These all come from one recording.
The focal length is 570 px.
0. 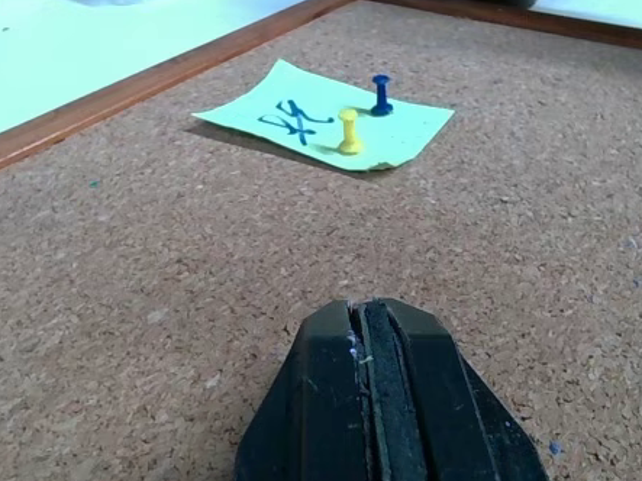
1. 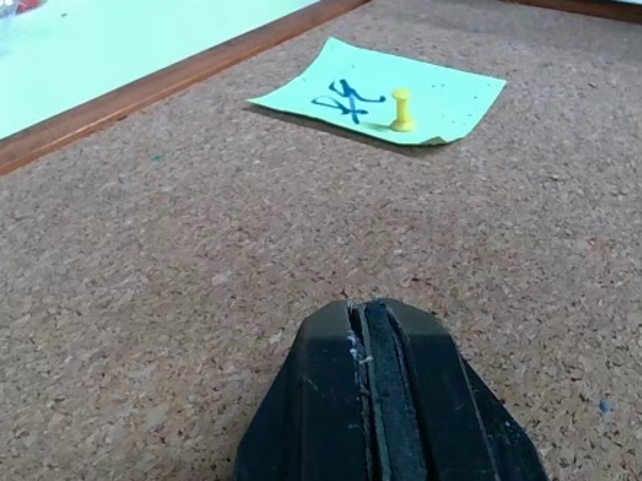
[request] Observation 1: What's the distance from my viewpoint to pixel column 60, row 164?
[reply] 186 millimeters.
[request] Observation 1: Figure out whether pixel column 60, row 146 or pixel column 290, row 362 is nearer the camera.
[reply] Pixel column 290, row 362.
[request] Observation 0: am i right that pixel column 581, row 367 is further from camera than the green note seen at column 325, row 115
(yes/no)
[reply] No.
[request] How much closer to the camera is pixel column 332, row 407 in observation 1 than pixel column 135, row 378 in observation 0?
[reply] 51 millimeters.
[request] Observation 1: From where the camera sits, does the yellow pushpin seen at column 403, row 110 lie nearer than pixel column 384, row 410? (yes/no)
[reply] No.
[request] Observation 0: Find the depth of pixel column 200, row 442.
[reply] 104 millimeters.
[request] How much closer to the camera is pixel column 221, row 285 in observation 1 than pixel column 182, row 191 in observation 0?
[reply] 33 millimeters.
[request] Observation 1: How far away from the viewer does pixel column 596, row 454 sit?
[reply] 99 millimeters.
